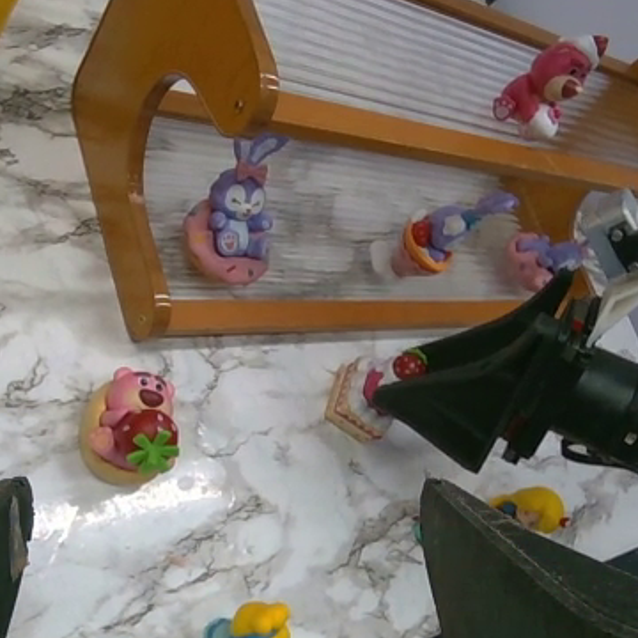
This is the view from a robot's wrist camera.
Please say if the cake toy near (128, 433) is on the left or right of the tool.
Left.

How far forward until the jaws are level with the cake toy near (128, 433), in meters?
Approximately 0.135 m.

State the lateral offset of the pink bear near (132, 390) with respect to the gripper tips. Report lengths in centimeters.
5.8 cm left.

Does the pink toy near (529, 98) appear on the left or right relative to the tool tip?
Right.

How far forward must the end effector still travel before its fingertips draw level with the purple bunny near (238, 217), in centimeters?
Approximately 28.8 cm.

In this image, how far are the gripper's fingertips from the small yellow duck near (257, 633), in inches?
Approximately 8.6 in.

